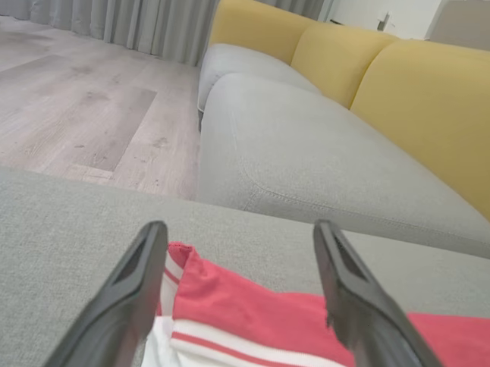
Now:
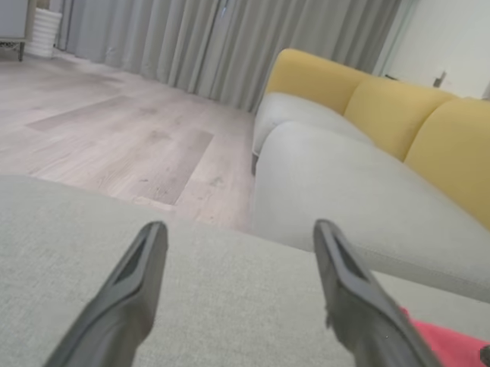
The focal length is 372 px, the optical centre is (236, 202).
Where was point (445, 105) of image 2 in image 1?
[389, 48]
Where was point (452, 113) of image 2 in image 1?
[396, 56]
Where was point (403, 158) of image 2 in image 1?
[349, 105]
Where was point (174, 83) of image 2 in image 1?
[110, 39]
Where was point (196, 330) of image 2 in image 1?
hidden
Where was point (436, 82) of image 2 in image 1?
[380, 25]
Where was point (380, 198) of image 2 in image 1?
[322, 147]
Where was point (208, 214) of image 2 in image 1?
[153, 177]
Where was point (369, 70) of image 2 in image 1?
[314, 15]
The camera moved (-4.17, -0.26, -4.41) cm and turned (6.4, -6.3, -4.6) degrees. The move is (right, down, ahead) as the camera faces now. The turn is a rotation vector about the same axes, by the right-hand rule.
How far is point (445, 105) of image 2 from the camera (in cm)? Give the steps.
Same point in image 1: (389, 48)
Lens distortion: small
With the camera's turn undone = (389, 48) rotated by (-6.4, 6.3, 4.6) degrees = (443, 102)
Shift in y = 102 - 105 = -3 px, too small to triangulate
Depth ≈ 150.2 cm
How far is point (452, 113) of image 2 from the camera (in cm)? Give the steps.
Same point in image 1: (396, 56)
Lens distortion: small
With the camera's turn undone = (396, 56) rotated by (-6.4, 6.3, 4.6) degrees = (450, 110)
Shift in y = 110 - 113 = -3 px, too small to triangulate
Depth ≈ 139.6 cm
